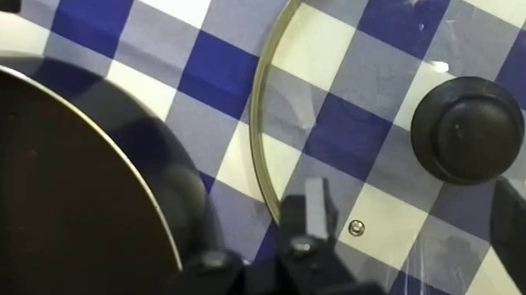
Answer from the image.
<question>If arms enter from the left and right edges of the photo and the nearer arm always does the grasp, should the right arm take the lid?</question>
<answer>yes</answer>
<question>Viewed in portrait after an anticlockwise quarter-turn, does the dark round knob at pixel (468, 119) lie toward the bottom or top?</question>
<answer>top</answer>
